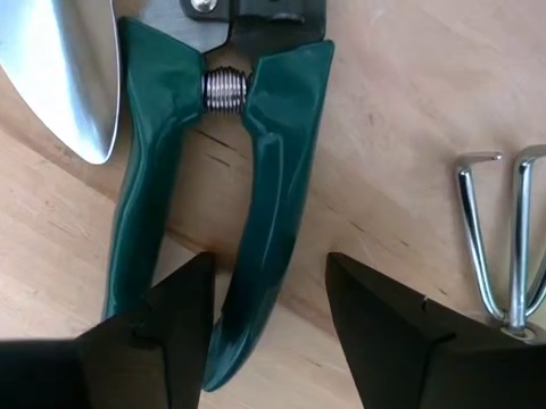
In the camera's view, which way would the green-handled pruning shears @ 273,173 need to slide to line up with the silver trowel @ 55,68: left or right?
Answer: left
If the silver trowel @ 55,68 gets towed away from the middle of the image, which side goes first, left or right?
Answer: left
